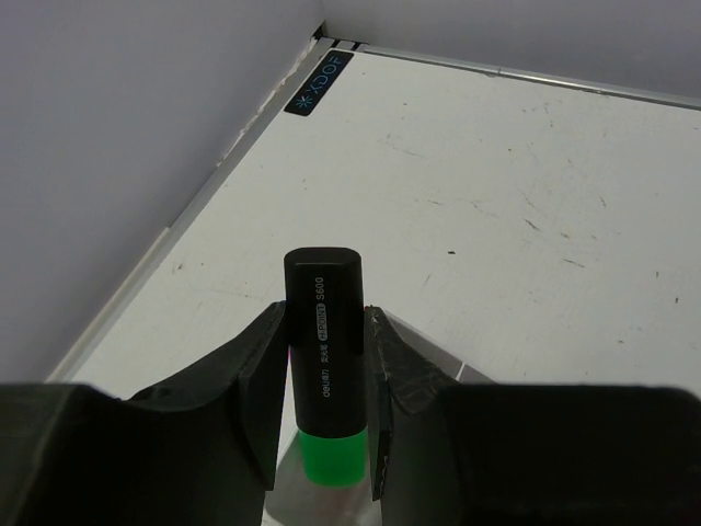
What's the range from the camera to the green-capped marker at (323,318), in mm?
134 millimetres
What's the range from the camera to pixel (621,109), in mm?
388 millimetres
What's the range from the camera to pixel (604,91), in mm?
407 millimetres
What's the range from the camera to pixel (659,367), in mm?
280 millimetres
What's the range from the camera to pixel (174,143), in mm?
418 millimetres
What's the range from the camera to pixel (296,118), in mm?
465 millimetres
